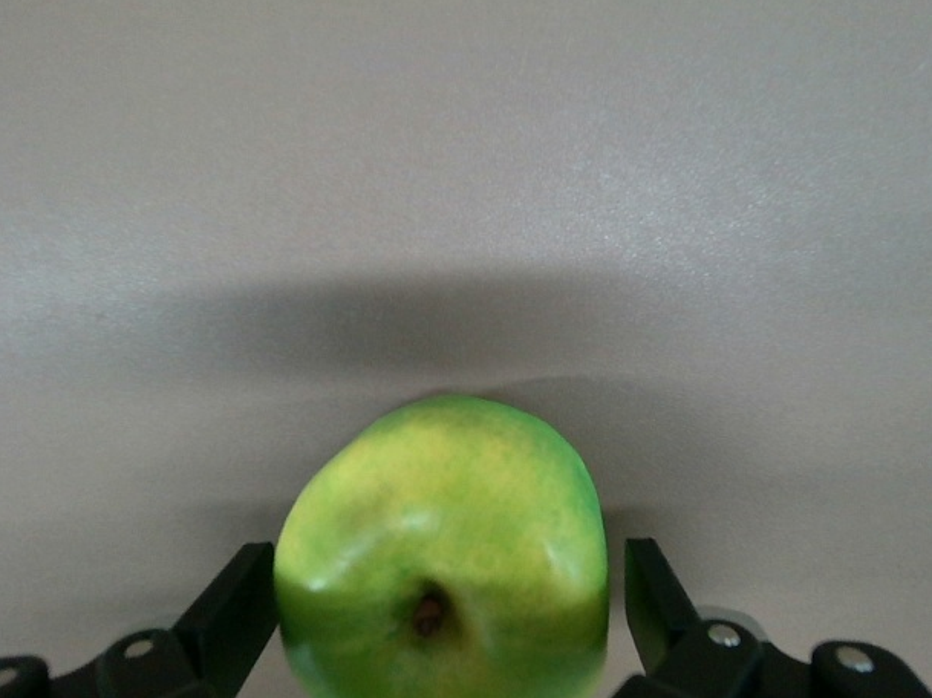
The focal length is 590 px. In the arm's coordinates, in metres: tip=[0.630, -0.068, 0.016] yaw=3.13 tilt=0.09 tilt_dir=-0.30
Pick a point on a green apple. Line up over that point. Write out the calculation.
Green apple: at (441, 554)
Going straight down, the gripper lands at: (451, 551)
Offset right in the image ≈ 0.005 m
Offset up in the image ≈ 0.020 m
Image right, in the arm's axes = (cos(yaw), sin(yaw)) = (cos(3.13), sin(3.13)) = (-1.000, 0.012)
Image up, in the arm's axes = (-sin(yaw), cos(yaw)) = (-0.012, -1.000)
Move = offset right × image right + offset up × image up = 0.005 × (-1.000, 0.012) + 0.020 × (-0.012, -1.000) = (-0.005, -0.020) m
Goal = tip + move = (0.630, -0.068) + (-0.005, -0.020) = (0.625, -0.088) m
Distance to move = √((-0.005)² + (-0.020)²) = 0.021 m
Lined up before the move (within 0.02 m)? 0.021 ≥ 0.02, so no
